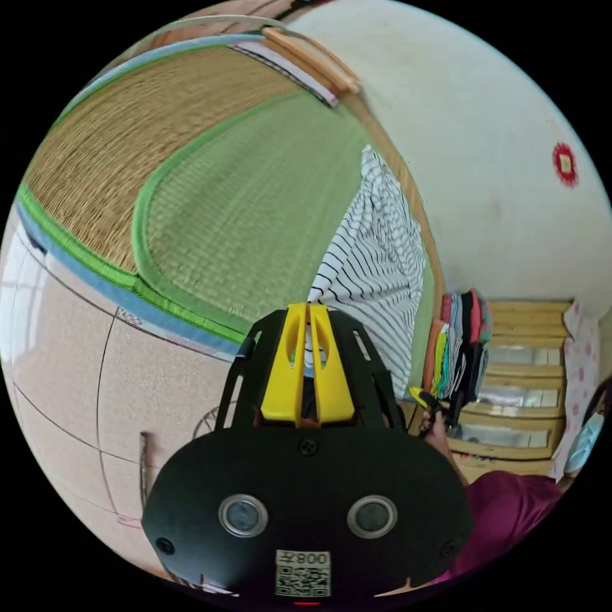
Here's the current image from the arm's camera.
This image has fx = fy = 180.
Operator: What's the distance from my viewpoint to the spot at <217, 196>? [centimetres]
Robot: 18.5 centimetres
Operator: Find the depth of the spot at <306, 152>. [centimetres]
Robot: 29.3 centimetres
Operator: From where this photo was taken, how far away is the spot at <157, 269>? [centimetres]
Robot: 14.4 centimetres
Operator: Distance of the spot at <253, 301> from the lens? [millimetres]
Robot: 228 millimetres
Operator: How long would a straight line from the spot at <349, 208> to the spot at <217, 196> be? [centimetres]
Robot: 31.4 centimetres
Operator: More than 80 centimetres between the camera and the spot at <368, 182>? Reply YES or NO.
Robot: NO
